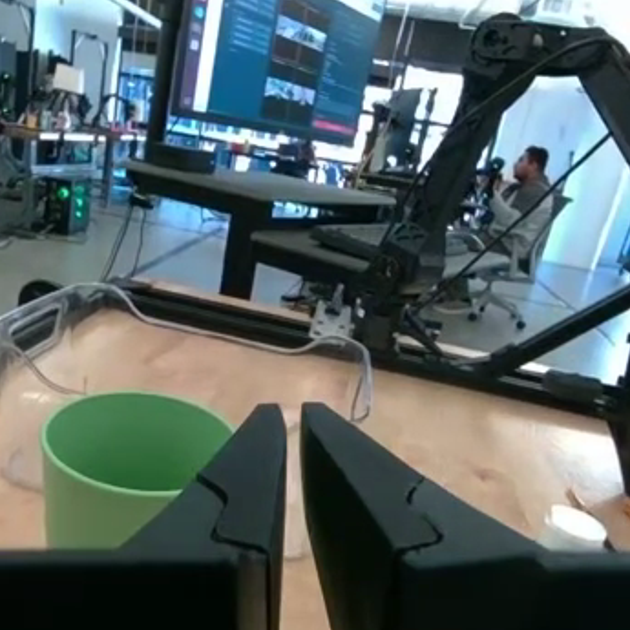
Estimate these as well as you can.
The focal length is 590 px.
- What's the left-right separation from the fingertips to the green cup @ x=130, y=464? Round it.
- left by 0.06 metres
